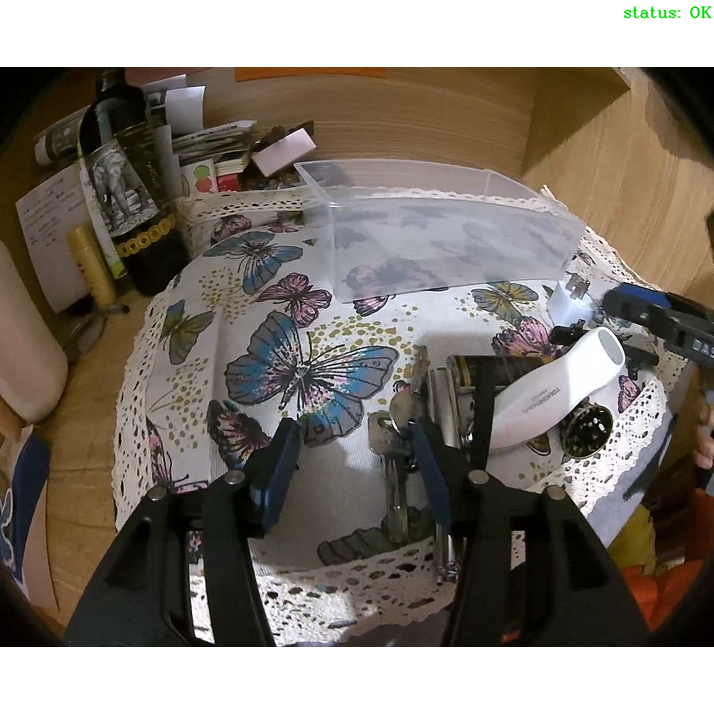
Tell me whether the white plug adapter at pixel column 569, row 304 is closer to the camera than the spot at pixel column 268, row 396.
no
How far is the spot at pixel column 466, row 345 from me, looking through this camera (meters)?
I'd say 0.166 metres.
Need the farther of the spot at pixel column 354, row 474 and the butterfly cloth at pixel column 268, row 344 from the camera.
The butterfly cloth at pixel column 268, row 344 is further away.
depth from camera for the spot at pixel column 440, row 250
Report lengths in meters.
Close to 0.172 metres.
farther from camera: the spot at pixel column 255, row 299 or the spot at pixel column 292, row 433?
My answer is the spot at pixel column 255, row 299.
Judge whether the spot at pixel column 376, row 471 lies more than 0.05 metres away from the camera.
yes
